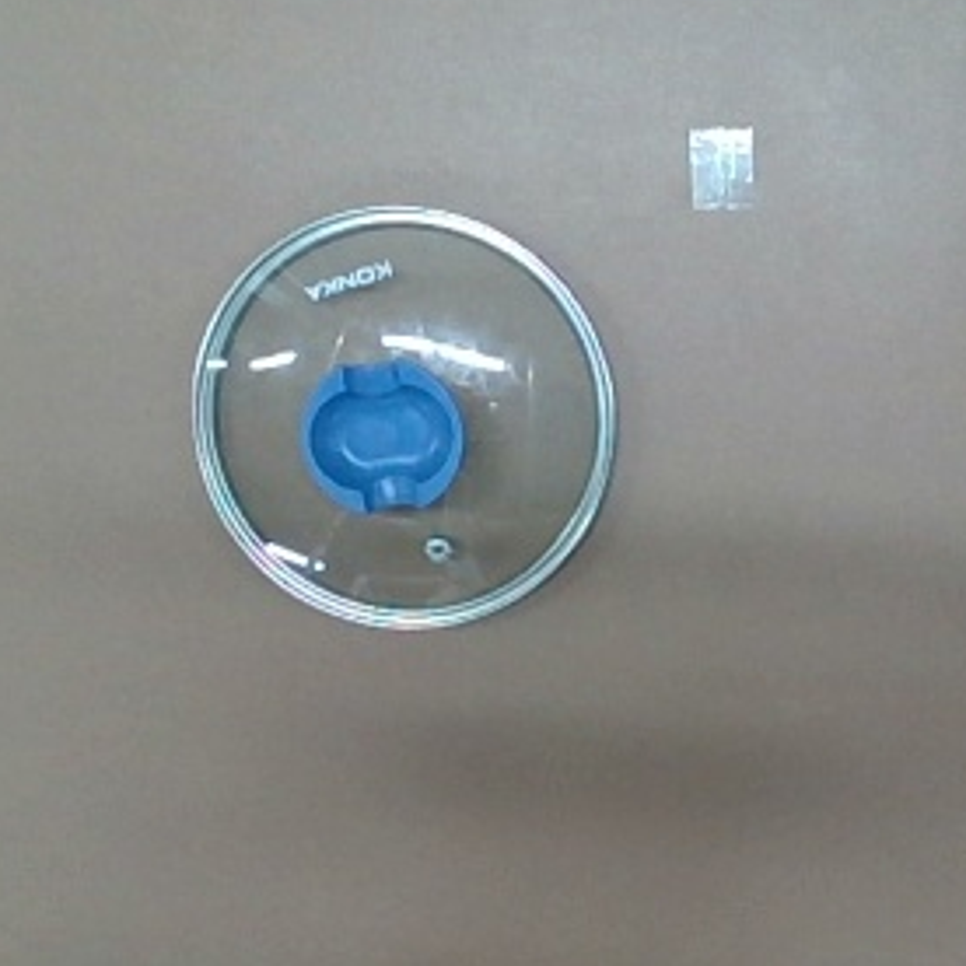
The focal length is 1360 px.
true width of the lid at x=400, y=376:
17 cm.
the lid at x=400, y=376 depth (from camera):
50 cm.
